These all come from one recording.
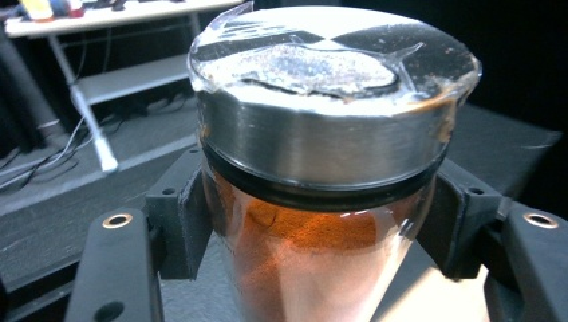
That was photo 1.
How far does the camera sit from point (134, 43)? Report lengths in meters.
1.77 m

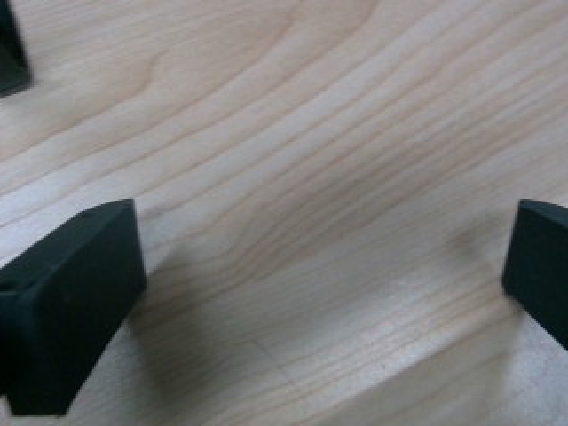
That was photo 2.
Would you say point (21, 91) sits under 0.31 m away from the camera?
yes

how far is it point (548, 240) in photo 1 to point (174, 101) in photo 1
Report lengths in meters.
2.46 m

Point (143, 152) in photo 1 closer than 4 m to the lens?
yes

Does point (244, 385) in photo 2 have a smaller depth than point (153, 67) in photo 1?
yes

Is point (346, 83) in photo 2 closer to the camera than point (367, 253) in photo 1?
no

